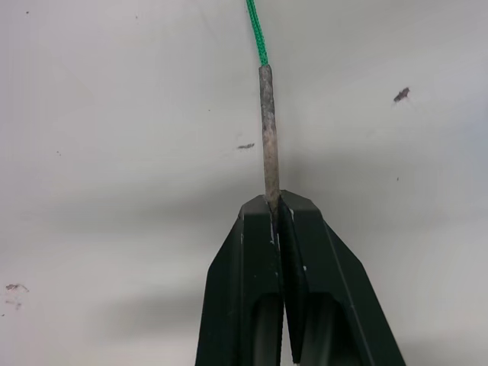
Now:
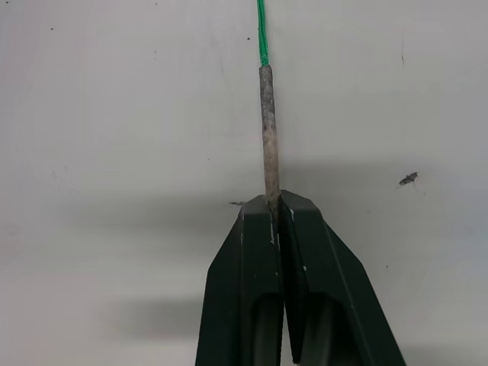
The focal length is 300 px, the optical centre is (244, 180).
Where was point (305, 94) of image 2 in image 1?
[290, 34]
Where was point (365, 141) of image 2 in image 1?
[355, 68]
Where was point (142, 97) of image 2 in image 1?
[134, 63]
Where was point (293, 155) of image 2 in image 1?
[290, 92]
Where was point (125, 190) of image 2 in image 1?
[134, 155]
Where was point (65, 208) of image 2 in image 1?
[78, 183]
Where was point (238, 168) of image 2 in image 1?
[240, 114]
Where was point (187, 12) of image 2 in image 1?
out of view
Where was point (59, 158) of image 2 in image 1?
[61, 137]
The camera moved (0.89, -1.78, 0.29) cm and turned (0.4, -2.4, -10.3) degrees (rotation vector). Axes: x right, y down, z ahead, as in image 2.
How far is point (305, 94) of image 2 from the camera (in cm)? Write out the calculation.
In image 1: (290, 34)
Lens distortion: small
Corrected for the turn = (290, 34) rotated by (-0.4, 2.4, 10.3) degrees = (328, 47)
Shift in y = 47 − 94 = -47 px
Pixels from centre = 47 − 180 = -133 px
Depth = (focal length × move down − pixels from centre × move ahead) / shift = (300 × (-1.78) − (-133) × 0.29) / (-47) = (-534 − (-38.57)) / (-47) = -495.43 / (-47) = 10.5 cm
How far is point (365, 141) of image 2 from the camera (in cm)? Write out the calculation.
In image 1: (355, 68)
Lens distortion: small
Corrected for the turn = (355, 68) rotated by (-0.4, 2.4, 10.3) degrees = (388, 91)
Shift in y = 91 − 141 = -50 px
Pixels from centre = 91 − 180 = -89 px
Depth = (focal length × move down − pixels from centre × move ahead) / shift = (300 × (-1.78) − (-89) × 0.29) / (-50) = (-534 − (-25.81)) / (-50) = -508.19 / (-50) = 10.2 cm
